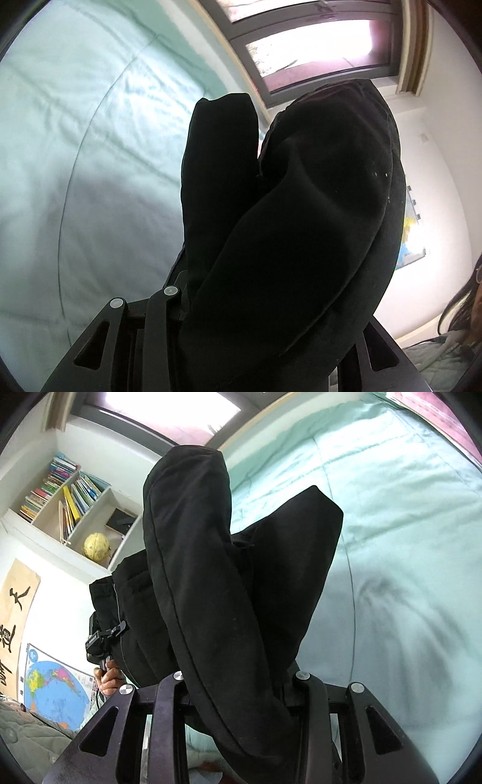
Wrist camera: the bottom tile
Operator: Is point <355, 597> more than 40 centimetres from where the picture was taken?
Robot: No.
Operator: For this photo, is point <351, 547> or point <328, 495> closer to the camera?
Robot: point <351, 547>
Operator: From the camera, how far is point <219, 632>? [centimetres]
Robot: 7.4
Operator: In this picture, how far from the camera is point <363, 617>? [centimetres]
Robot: 22.7
